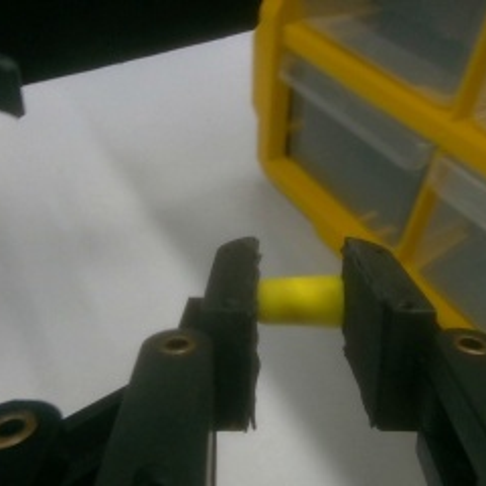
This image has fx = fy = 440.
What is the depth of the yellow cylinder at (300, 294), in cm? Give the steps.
Physical span ≈ 1.0 cm
Edge pixels: (300, 276), (300, 325)
Span in the image = 325 - 276 = 49 px
Depth = focal length * physical span / span in the image = 440 * 1.0 / 49 = 9.0 cm
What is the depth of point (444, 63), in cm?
18.9
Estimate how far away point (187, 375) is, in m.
0.061
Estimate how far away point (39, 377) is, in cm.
23.1
